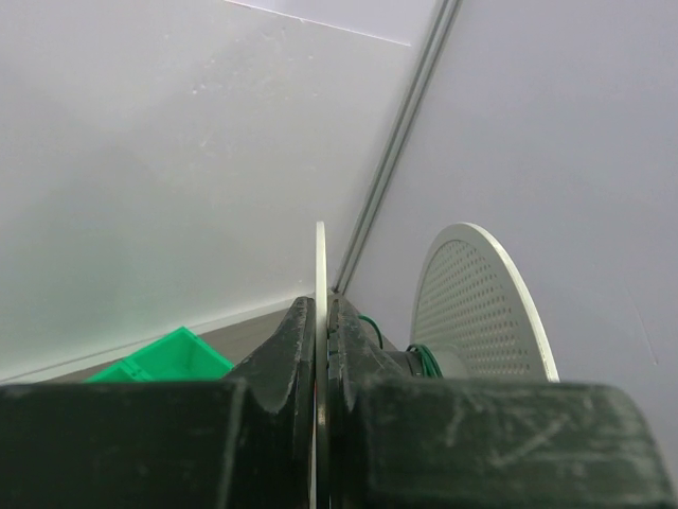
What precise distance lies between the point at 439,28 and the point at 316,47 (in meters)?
0.273

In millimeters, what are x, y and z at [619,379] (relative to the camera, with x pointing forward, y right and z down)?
(731, 444, 198)

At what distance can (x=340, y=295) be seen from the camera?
1148 millimetres

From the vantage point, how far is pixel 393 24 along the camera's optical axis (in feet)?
2.604

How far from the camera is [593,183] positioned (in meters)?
0.717

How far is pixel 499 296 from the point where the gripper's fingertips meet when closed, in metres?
0.063

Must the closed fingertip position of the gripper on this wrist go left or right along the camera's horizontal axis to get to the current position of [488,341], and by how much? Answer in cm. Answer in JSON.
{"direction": "right", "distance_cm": 6.0}

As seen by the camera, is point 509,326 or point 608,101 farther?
point 608,101

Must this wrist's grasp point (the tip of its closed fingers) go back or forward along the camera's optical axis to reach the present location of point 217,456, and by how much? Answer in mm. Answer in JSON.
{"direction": "back", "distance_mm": 116}

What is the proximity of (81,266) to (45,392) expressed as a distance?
2.423 ft

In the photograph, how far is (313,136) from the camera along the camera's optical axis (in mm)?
825

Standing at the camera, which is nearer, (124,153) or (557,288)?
(124,153)

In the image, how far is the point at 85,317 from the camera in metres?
0.731

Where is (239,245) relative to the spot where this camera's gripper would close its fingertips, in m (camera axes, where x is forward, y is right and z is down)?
(0.717, -0.182, -0.036)

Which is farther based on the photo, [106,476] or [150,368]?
[150,368]

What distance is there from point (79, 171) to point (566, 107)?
72.5 cm

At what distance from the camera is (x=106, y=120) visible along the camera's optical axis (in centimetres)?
57.7

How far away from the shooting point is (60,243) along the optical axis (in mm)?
633

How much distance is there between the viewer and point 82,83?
1.759 feet

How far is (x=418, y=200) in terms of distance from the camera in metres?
0.961

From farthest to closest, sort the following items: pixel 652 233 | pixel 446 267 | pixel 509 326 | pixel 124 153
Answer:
pixel 652 233
pixel 124 153
pixel 446 267
pixel 509 326

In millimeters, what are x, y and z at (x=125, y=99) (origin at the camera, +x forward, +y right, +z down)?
(578, -274, -199)

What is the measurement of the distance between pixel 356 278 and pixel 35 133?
74.5cm

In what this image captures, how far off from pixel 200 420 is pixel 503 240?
86.2 cm

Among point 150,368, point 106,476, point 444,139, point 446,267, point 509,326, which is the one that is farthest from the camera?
point 444,139

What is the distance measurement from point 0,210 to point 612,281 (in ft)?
2.855

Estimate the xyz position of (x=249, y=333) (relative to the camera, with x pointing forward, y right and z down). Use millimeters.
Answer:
(931, -184, 161)
